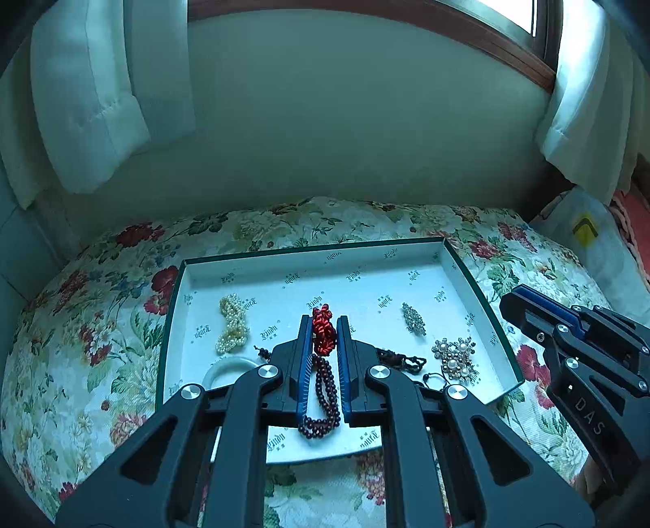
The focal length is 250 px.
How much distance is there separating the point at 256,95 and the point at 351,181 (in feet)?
0.803

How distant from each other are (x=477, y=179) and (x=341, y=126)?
0.370 metres

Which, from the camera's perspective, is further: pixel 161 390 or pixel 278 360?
pixel 161 390

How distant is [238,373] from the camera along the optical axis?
0.206 metres

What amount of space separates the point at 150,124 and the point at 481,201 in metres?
0.720

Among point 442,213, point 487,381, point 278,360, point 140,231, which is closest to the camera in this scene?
point 278,360

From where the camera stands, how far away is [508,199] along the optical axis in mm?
566

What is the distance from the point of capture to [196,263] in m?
0.262

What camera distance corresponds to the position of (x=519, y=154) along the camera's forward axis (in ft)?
1.530

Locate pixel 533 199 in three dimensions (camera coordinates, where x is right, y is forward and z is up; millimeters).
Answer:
(669, 575, 200)

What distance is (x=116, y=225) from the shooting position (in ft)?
1.261

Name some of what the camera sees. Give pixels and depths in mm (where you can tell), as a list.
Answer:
- white tray [459,267]: 276 mm
- plastic bag [589,239]
- pearl bracelet [234,325]
- rhinestone brooch [413,319]: 246 mm
- white bangle [228,368]
- dark cord bracelet [400,362]

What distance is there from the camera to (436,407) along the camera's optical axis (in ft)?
0.201

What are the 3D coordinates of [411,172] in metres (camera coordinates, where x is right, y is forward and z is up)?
(0.182, 0.479, 0.189)

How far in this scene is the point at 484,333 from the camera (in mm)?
230

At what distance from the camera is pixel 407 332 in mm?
246

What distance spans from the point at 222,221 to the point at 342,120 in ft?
0.887

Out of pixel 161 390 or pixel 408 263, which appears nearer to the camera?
pixel 161 390
